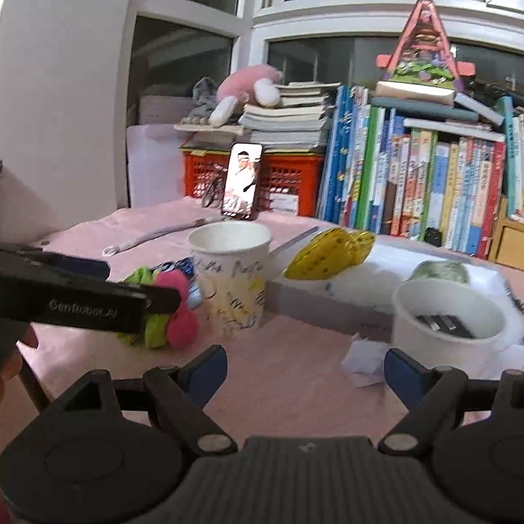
Operator: If the drawn-on paper cup at [234, 305] tows the pale green scrunchie at [153, 338] behind it, which way is the pair heading in the image, left or right?
A. left
B. right
Robot: B. right
Operator: Which piece, right or left, would the drawn-on paper cup at [234, 305] land in if the picture were sliced top to bottom at a point between the drawn-on paper cup at [234, 305] and the pale green scrunchie at [153, 338]?
A. right
B. left
Robot: A. right
